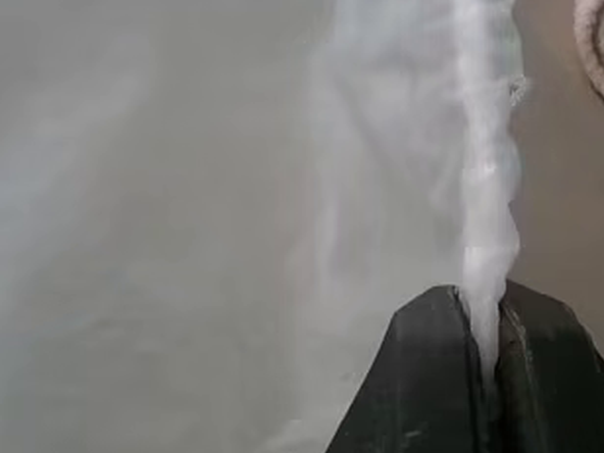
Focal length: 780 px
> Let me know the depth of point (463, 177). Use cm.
9.3 centimetres.
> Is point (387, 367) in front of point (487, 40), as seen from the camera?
Yes.
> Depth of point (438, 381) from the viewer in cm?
6.9 centimetres.
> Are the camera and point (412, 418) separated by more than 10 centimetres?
No.
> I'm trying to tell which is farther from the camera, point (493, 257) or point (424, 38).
Point (424, 38).
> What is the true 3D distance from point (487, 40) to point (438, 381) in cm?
5.0 centimetres.
